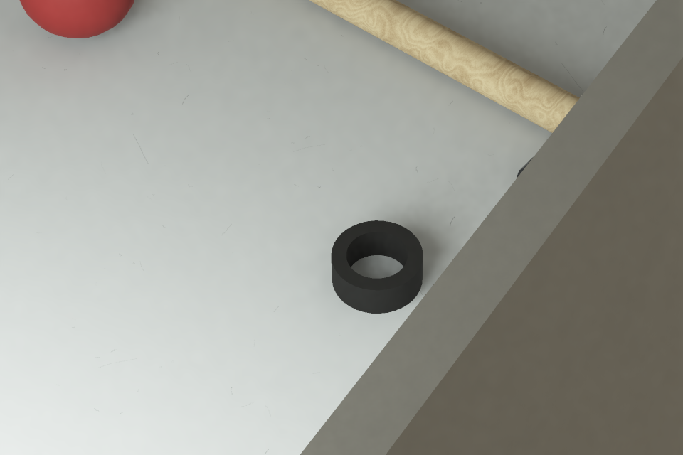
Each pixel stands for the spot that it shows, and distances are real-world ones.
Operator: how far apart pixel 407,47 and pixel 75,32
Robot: It's about 7.6 inches.
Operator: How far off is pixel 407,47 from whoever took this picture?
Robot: About 40.9 inches.
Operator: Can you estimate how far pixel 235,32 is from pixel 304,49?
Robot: roughly 1.8 inches
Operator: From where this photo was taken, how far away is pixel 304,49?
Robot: Pixel 304,49 sits about 41.7 inches away.
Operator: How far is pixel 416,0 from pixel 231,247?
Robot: That's roughly 8.8 inches.
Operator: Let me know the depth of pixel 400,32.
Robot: The camera is 40.9 inches from pixel 400,32.
